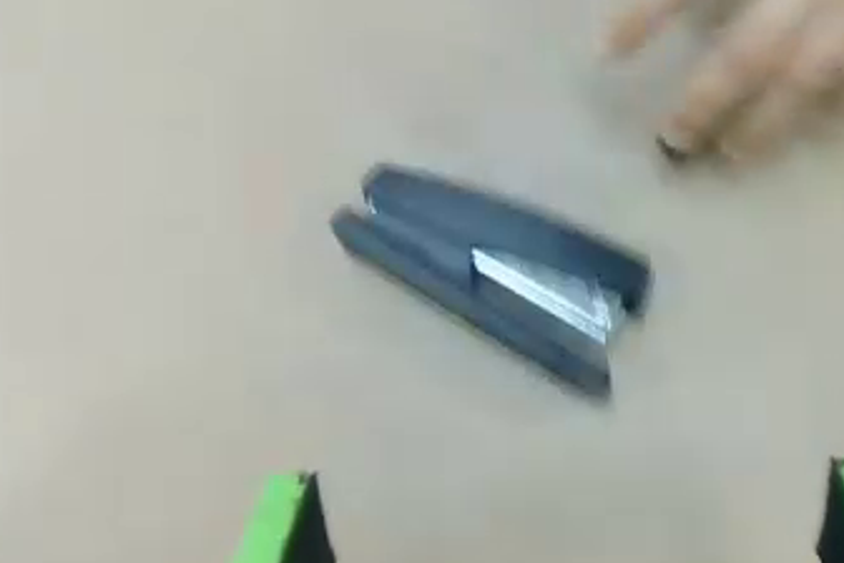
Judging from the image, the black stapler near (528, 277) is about 0.106 m long.
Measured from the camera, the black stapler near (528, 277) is 0.335 m away.
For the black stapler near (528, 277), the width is 0.047 m.
